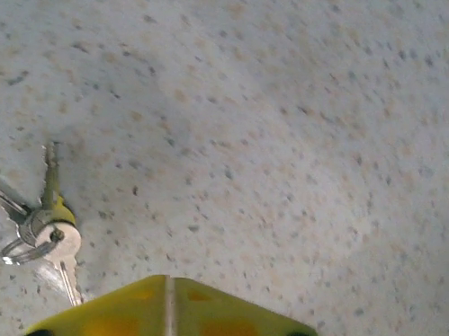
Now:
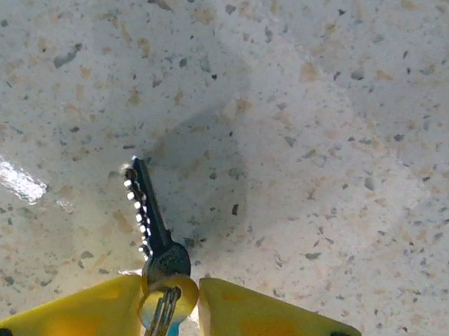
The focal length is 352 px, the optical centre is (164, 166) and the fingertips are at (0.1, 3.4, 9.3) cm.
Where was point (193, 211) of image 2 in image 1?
[105, 191]
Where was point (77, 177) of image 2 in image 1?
[21, 163]
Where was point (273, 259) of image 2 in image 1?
[165, 230]
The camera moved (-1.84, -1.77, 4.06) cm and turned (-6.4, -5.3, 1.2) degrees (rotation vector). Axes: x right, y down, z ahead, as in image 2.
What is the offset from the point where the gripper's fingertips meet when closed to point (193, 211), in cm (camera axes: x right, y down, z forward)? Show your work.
Same point in image 1: (105, 191)
Lens distortion: small
With the camera's turn undone = (105, 191) rotated by (6.4, 5.3, -1.2) degrees = (138, 152)
Parallax in y = 152 − 211 = -59 px
Pixels from centre = 152 − 166 = -14 px
Depth = (focal length × move down − pixels from centre × move ahead) / parallax = (352 × (-1.77) − (-14) × 4.06) / (-59) = (-623.04 − (-56.84)) / (-59) = -566.2 / (-59) = 9.6 cm
Right of the camera = (x − centre x) × depth / focal length = (193 − 164) × 9.6 / 352 = 0.8 cm
Down from the camera = (y − centre y) × depth / focal length = (211 − 166) × 9.6 / 352 = 1.2 cm
Offset = (right, down, depth) − fingertips = (0.8, 1.2, 9.6) − (0.1, 3.4, 9.3) = (0.7, -2.2, 0.3) cm
Is that point where the fingertips would close? no
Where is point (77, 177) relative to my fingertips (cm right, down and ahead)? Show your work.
Same point in image 1: (21, 163)
Lens distortion: small
With the camera's turn undone = (21, 163) rotated by (6.4, 5.3, -1.2) degrees = (56, 127)
Parallax in y = 127 − 177 = -50 px
Pixels from centre = 127 − 166 = -39 px
Depth = (focal length × move down − pixels from centre × move ahead) / parallax = (352 × (-1.77) − (-39) × 4.06) / (-50) = (-623.04 − (-158.34)) / (-50) = -464.7 / (-50) = 9.3 cm
Right of the camera = (x − centre x) × depth / focal length = (77 − 164) × 9.3 / 352 = -2.3 cm
Down from the camera = (y − centre y) × depth / focal length = (177 − 166) × 9.3 / 352 = 0.3 cm
Offset = (right, down, depth) − fingertips = (-2.3, 0.3, 9.3) − (0.1, 3.4, 9.3) = (-2.4, -3.1, 0.0) cm
Is that point where the fingertips would close? no
